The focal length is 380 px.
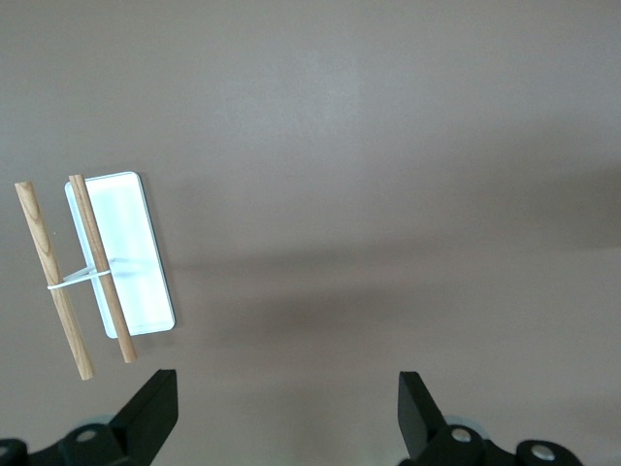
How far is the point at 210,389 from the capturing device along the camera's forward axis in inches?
23.44

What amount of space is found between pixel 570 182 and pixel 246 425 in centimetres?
61.2

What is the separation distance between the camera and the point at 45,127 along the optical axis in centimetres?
51.1

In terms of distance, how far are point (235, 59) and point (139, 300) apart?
14.51 inches

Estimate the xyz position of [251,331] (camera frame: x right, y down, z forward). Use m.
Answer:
(-0.094, 0.144, 0.574)

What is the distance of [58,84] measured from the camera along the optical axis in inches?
19.64

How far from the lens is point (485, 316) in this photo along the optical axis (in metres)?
0.567

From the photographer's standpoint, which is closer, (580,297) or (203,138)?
(203,138)

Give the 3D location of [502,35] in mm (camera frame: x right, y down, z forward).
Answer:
(245, -262, 484)

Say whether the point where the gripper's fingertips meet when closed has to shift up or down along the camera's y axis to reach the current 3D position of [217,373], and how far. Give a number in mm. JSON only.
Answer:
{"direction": "down", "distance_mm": 152}

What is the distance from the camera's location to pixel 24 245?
54.7cm

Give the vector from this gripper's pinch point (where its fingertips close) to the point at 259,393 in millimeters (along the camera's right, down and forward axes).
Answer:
(-76, 187, 433)

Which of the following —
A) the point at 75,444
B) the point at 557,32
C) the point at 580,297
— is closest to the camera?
the point at 75,444

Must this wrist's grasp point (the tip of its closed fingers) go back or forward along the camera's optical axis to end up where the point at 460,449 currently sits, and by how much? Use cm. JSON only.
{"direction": "back", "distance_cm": 6.6}

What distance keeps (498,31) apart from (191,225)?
0.487m

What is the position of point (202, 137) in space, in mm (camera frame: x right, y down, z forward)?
(-152, -136, 513)

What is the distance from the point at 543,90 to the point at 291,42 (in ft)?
1.120

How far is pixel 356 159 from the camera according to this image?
51.8 cm

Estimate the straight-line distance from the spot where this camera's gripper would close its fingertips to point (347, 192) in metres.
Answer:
0.389

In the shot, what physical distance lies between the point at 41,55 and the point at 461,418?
2.648 feet

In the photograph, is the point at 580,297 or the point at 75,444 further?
the point at 580,297

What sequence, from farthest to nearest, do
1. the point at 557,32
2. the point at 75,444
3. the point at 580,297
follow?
1. the point at 580,297
2. the point at 557,32
3. the point at 75,444

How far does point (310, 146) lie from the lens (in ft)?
1.689

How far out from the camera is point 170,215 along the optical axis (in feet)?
1.758

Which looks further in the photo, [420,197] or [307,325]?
[307,325]

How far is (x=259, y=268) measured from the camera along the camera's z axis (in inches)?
21.74

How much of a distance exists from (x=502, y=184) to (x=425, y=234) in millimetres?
126
